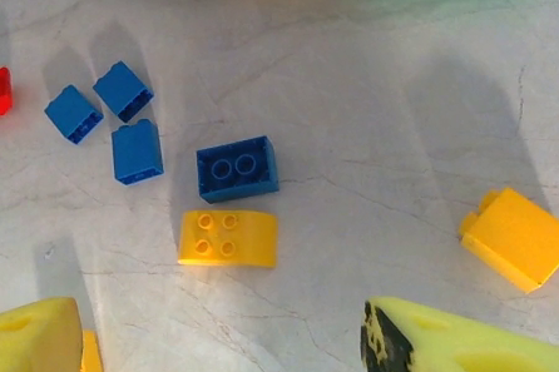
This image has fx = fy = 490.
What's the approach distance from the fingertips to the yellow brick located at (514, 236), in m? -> 0.122 m in the pointing direction.
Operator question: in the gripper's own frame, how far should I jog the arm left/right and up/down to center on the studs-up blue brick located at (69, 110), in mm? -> Shift 115 mm left and 80 mm down.
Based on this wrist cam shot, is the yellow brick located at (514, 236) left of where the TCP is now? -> No.
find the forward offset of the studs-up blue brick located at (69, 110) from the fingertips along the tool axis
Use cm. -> Roughly 28.9 cm ahead of the tips.
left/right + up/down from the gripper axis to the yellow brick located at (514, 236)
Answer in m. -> It's 0.143 m right and 0.073 m down in the gripper's frame.
